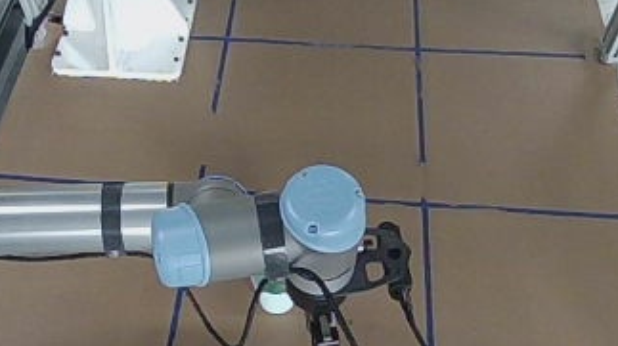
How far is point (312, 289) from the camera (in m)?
0.721
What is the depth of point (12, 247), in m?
0.738
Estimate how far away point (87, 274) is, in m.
1.157
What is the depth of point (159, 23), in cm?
142.7
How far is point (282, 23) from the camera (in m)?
1.513
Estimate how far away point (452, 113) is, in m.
1.364
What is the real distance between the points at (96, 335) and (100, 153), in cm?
36.9
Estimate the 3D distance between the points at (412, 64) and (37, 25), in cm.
76.7
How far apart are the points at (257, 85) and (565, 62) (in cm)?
63.3
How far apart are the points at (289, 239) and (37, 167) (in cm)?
80.8
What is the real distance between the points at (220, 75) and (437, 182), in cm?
48.4
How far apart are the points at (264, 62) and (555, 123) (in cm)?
58.4
